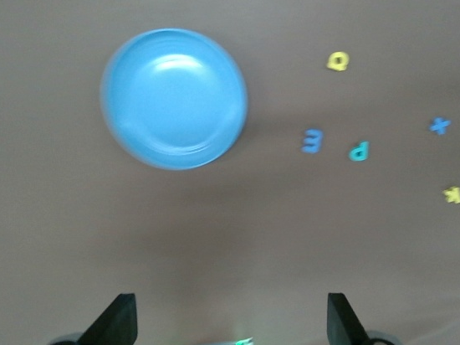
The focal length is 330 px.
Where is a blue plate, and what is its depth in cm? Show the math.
Position in the image: (173, 95)
Opposite edges: (173, 28), (173, 168)
Apparent size = 168 - 28 = 140 px
Physical size ≈ 19.8 cm
Depth = focal length × physical size / apparent size = 330 × 19.8 / 140 = 46.7 cm
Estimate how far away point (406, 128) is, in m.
0.533
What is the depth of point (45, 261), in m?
0.564
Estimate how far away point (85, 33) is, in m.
0.446
